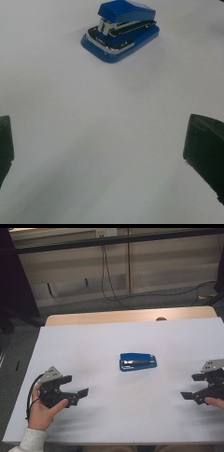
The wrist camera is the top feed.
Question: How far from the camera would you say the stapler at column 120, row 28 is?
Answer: 26.0 cm

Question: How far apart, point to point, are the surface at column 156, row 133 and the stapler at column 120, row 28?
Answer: 14.2 cm

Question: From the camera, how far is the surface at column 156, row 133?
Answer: 20.4 cm

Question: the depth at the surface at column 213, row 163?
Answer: 8.4 cm

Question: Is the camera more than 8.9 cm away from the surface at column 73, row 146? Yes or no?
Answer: yes

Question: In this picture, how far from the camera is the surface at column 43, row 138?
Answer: 16.2 cm

